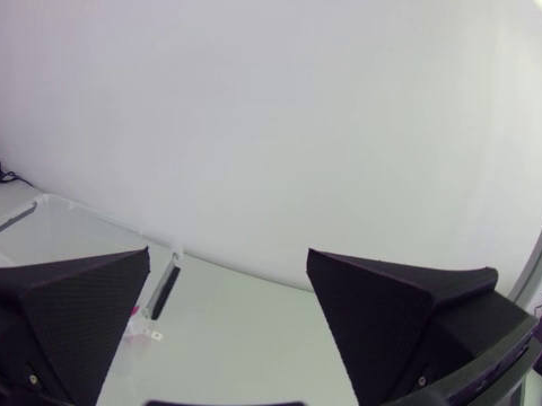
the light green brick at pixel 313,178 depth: no light green brick in view
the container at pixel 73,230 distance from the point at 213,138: 34 centimeters
